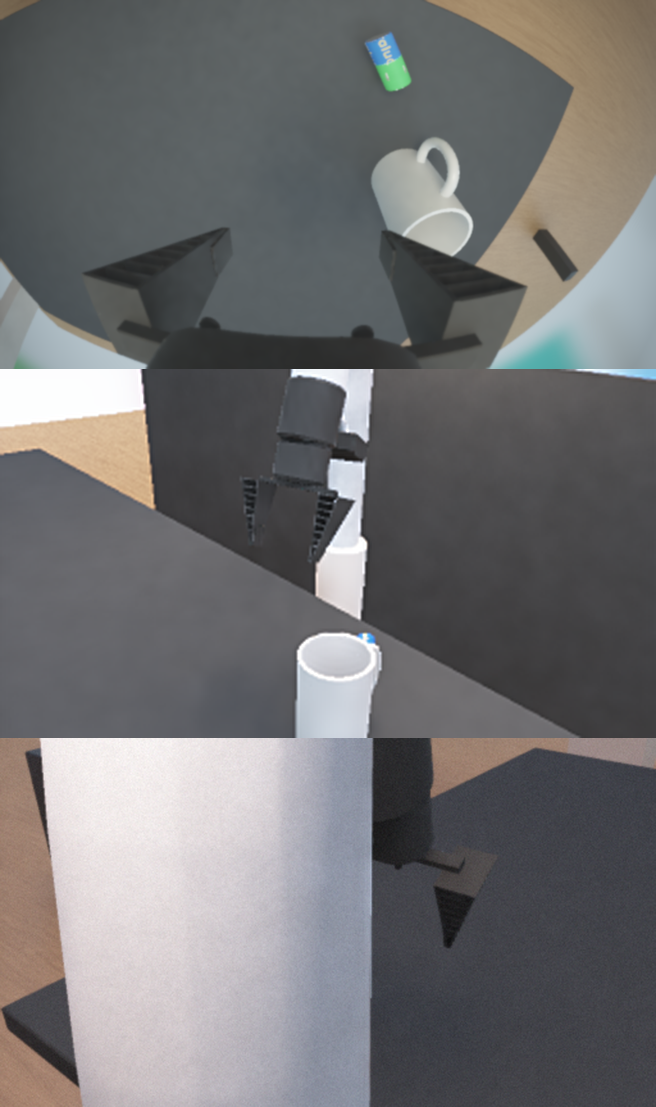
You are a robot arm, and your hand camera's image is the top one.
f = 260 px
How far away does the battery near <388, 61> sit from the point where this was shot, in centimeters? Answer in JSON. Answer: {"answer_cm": 20.3}
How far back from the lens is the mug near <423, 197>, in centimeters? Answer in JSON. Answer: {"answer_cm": 21.3}
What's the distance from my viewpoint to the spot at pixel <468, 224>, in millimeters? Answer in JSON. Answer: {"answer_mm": 212}
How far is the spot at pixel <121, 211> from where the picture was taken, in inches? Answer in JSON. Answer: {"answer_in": 11.8}
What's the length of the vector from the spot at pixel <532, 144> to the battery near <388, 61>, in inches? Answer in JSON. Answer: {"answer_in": 10.3}
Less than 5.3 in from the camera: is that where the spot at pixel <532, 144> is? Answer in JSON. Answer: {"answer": false}
